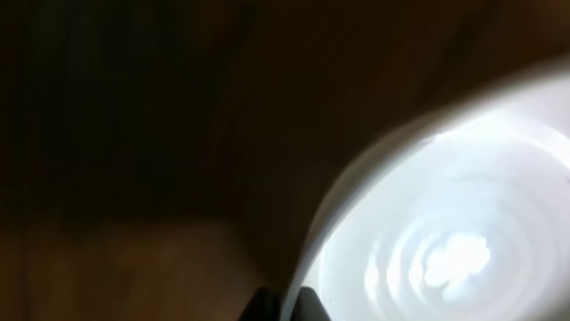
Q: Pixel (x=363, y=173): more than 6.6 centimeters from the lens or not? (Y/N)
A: Y
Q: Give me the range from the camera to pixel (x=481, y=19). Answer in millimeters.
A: The depth is 108 millimeters.
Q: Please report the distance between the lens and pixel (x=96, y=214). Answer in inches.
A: Roughly 4.5 inches.
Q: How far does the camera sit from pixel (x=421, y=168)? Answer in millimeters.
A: I'd say 117 millimeters.
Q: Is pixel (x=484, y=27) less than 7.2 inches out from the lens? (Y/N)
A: Y
